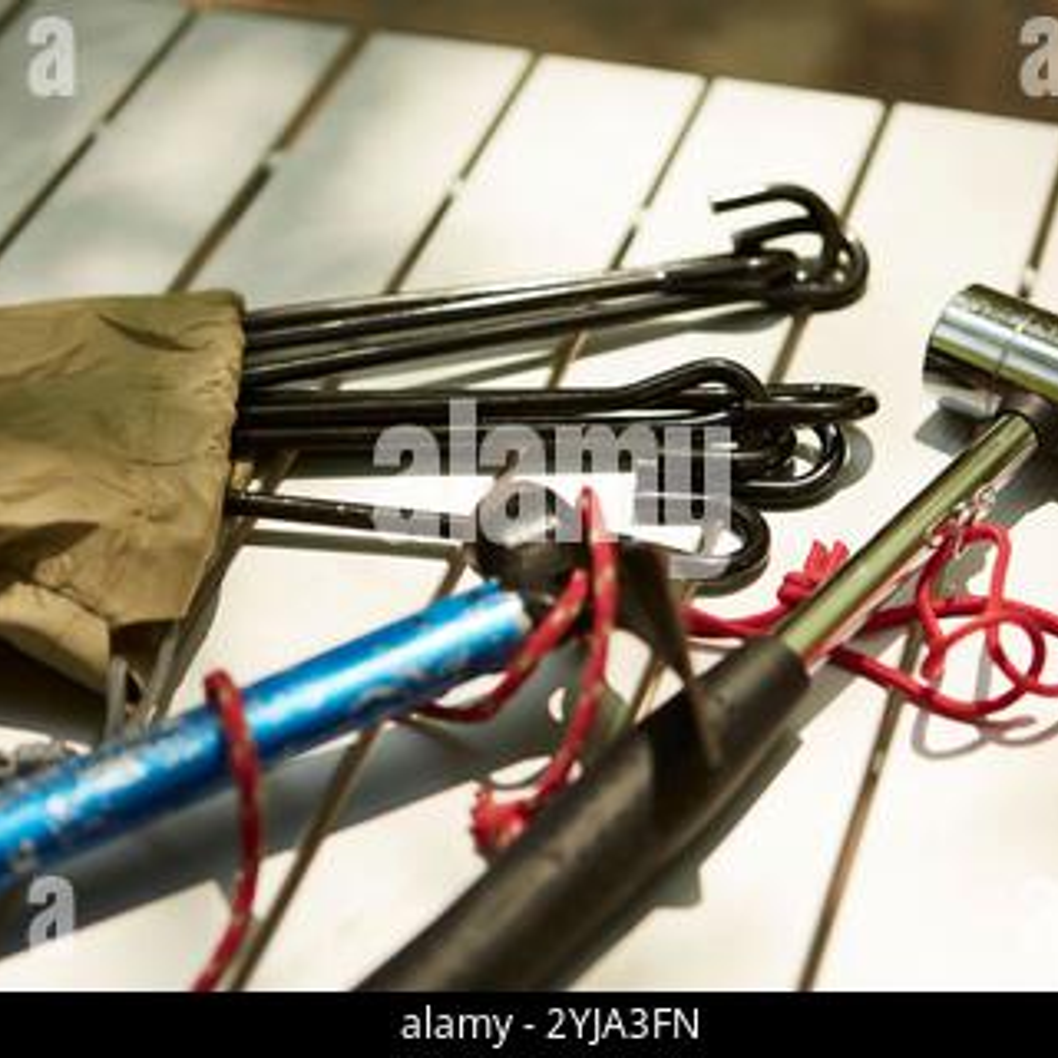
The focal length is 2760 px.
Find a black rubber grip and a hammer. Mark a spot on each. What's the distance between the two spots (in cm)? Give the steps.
Black rubber grip: at (603, 838), depth ≈ 59.5 cm
Hammer: at (772, 672), depth ≈ 62.1 cm
Offset in the image plane ≈ 5.1 cm
Depth offset = 62.1 - 59.5 = 2.6 cm
Total distance = sqrt(offset in the image plane^2 + depth offset^2) = sqrt(5.1^2 + 2.6^2) = 5.7 cm
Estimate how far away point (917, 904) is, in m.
0.628
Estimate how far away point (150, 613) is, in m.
0.665
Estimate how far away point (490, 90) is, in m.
0.885
